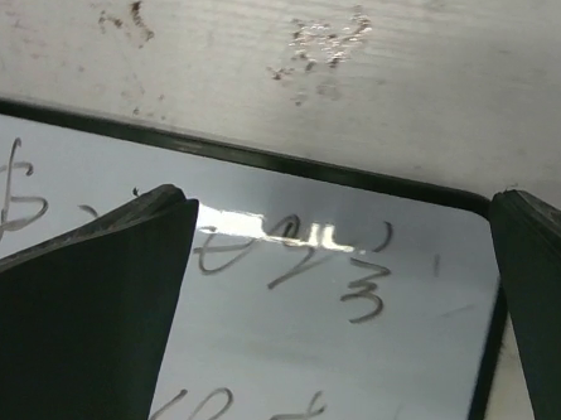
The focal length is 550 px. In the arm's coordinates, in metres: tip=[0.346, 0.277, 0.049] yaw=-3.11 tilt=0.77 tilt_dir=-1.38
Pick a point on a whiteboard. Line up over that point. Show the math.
Whiteboard: at (334, 314)
Spot straight below the gripper: (360, 170)
Gap right in the picture ~ -0.009 m
Gap up in the picture ~ -0.053 m
Picture right, in the arm's axes = (cos(yaw), sin(yaw)) = (cos(-3.11), sin(-3.11)) = (-1.000, -0.032)
Picture up, in the arm's axes = (-sin(yaw), cos(yaw)) = (0.032, -1.000)
Move = gap right * picture right + gap up * picture up = -0.009 * (-1.000, -0.032) + (-0.053) * (0.032, -1.000) = (0.007, 0.053) m
Goal = tip + move = (0.346, 0.277) + (0.007, 0.053) = (0.353, 0.330) m
Distance to move = sqrt(0.007**2 + 0.053**2) = 0.053 m
Lined up to begin with (within 0.02 m)? 0.053 >= 0.02, so no
